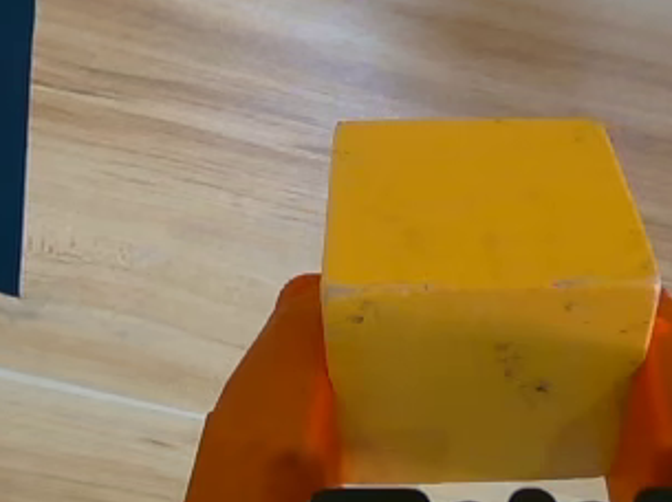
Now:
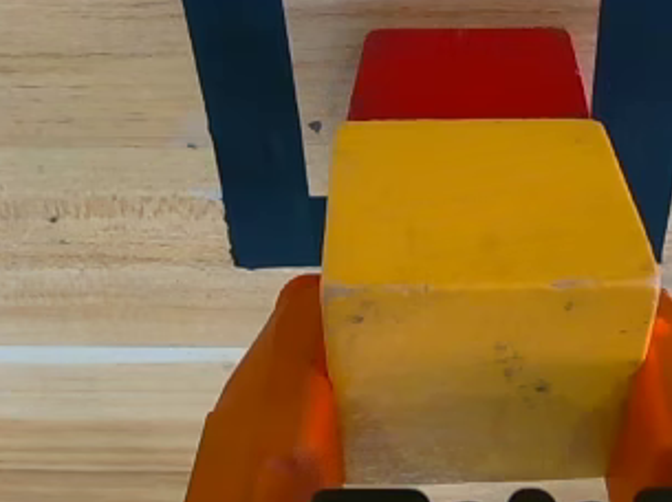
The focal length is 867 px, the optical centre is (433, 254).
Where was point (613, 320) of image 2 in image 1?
moved
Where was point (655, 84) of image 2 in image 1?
[0, 149]
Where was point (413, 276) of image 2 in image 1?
moved
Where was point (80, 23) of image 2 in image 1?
out of view
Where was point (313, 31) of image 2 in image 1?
out of view
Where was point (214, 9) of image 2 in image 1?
out of view
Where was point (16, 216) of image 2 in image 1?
out of view
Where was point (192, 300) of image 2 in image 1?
out of view
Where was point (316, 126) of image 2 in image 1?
out of view
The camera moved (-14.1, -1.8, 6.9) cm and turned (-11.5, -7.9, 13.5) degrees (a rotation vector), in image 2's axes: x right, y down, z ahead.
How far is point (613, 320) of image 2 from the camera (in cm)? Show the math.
Match in image 1: it moved, so can't triangulate
Depth by eye ≈ 10.9 cm
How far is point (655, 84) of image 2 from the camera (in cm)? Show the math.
Match in image 1: (0, 149)
Lens distortion: small
Corrected for the turn = (0, 149) rotated by (11.5, 7.9, -13.5) degrees = (97, 69)
Parallax in x = 97 − 655 = -558 px
Pixels from centre = 97 − 433 = -336 px
Depth = (focal length × move right − pixels from centre × move ahead) ÷ parallax = (867 × (-14.1) − (-336) × 6.9) ÷ (-558) = (-12224.7 − (-2318.4)) ÷ (-558) = -9906.3 ÷ (-558) = 17.8 cm
